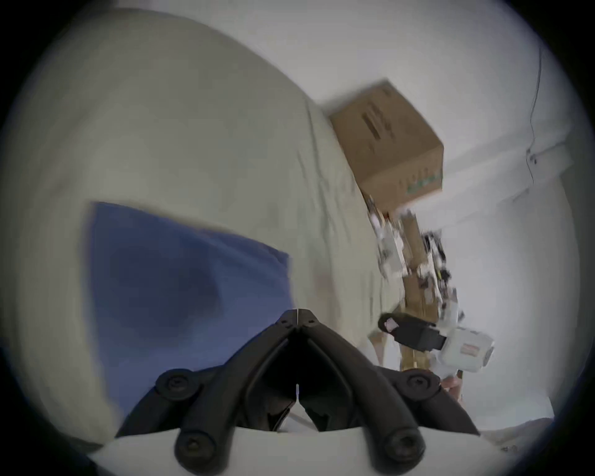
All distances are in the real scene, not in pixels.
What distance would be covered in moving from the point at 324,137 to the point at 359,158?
268mm

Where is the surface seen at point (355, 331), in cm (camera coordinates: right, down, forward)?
(13.2, 21.2, 35.4)

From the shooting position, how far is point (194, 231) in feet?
0.54

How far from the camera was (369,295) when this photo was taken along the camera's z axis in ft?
1.57

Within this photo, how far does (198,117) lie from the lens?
20.1cm

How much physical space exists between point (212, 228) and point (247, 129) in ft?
0.72

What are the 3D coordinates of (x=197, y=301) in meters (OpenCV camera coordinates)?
(-0.095, 0.060, 0.143)

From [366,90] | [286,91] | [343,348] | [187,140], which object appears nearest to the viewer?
[343,348]

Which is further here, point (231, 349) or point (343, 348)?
point (231, 349)

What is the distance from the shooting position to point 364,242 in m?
0.58

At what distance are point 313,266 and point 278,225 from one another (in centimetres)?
9.7

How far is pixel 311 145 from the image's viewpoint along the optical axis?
49.5 cm

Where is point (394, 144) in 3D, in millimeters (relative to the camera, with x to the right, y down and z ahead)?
(475, -463, 707)

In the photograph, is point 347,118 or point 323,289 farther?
point 347,118

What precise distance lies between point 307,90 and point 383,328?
116.6cm

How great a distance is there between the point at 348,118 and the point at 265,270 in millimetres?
1084

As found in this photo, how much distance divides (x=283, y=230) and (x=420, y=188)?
3.430ft

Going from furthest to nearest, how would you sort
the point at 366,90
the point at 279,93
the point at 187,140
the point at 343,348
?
1. the point at 366,90
2. the point at 279,93
3. the point at 187,140
4. the point at 343,348

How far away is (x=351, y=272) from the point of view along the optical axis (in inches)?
16.68

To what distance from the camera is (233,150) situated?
0.794ft

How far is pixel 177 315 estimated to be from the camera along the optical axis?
0.408ft

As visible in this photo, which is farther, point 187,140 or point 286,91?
point 286,91

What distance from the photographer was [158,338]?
0.338ft
